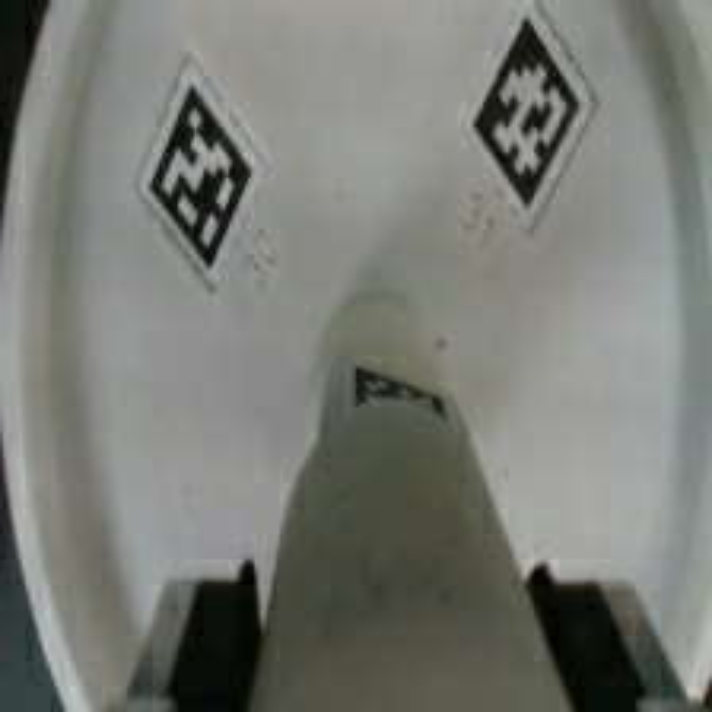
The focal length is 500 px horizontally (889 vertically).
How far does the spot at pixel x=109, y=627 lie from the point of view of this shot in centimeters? 15.2
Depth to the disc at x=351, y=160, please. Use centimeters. 14.0
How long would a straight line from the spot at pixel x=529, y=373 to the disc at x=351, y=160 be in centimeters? 6.2
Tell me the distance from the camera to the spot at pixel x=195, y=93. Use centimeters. 13.9
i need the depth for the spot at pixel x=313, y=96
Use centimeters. 13.8
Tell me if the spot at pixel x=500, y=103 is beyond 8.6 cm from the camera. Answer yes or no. yes
